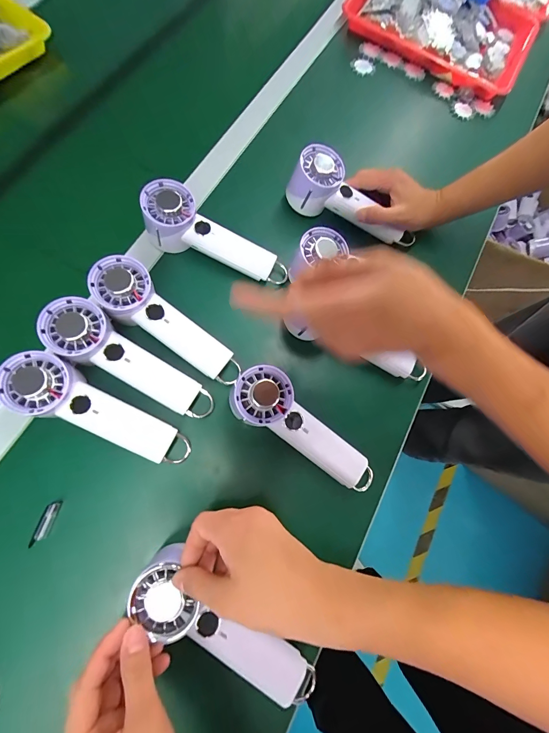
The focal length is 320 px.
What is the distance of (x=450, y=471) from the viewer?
1.12m

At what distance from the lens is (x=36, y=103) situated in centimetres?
52.3

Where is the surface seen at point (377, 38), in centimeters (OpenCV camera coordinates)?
(18.8, -59.7, 57.9)

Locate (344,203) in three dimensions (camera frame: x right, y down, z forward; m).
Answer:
(0.098, -0.227, 0.444)

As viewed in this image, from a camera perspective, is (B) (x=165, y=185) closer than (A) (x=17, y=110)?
Yes

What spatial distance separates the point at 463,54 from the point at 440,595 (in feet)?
2.77

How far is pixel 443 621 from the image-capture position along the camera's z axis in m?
0.21

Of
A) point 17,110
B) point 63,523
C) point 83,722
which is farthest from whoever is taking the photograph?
point 17,110

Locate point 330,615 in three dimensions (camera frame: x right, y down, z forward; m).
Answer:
(0.038, 0.169, 0.215)

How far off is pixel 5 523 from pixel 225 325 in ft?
1.06

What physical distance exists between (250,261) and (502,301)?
1170 millimetres

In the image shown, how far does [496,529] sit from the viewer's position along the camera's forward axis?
0.88 metres

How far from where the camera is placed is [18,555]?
13.59 inches

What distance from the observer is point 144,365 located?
376 mm

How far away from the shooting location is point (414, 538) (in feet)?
3.52

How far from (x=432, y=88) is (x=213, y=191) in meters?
0.46

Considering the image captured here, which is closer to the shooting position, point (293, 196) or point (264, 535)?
point (264, 535)

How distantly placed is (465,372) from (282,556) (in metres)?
0.20

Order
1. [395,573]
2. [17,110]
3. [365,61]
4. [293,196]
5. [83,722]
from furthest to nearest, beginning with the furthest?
1. [395,573]
2. [365,61]
3. [17,110]
4. [293,196]
5. [83,722]

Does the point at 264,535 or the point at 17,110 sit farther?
the point at 17,110

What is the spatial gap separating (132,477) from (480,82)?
0.85 metres

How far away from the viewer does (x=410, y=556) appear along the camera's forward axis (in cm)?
105.1

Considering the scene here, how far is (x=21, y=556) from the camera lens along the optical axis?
0.35 m
